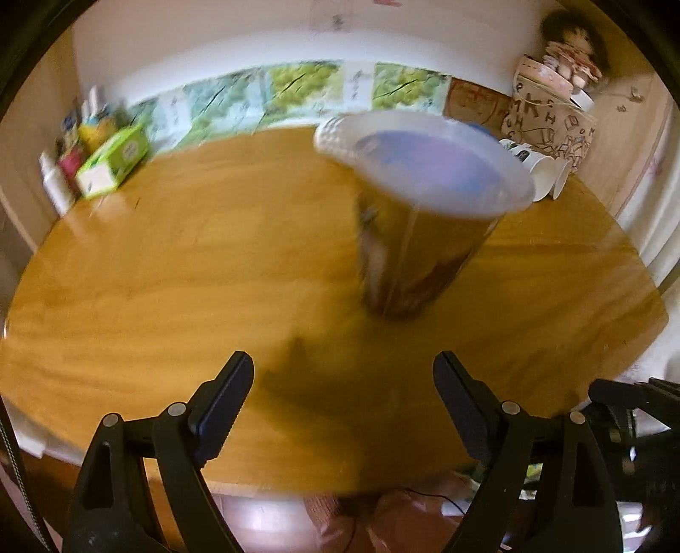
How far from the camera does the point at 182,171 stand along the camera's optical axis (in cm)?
28.9

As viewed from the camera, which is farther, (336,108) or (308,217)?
(336,108)

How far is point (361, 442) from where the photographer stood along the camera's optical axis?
12.7 centimetres

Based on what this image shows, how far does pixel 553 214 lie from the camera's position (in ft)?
0.885

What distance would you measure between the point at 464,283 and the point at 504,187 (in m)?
0.110

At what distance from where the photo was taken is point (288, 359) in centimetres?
15.4

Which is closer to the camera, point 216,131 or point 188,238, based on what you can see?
point 188,238

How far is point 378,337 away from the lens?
165mm

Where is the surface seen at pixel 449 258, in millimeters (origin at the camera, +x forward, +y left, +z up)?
(103, -46, 11)

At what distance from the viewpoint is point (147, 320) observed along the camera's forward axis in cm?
16.3

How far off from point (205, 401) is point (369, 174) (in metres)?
0.097

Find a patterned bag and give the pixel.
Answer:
(548,123)

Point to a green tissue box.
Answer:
[115, 159]

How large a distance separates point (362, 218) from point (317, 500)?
0.150m

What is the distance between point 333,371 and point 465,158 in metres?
0.141

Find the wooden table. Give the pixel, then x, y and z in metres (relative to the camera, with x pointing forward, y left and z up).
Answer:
[170, 263], at (0.195, 0.149, 0.018)

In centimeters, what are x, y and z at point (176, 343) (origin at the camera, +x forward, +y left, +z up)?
(15.4, 11.5, -4.2)

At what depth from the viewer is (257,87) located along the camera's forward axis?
0.364 meters

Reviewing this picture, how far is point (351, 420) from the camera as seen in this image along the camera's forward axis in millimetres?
135

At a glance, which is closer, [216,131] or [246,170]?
[246,170]
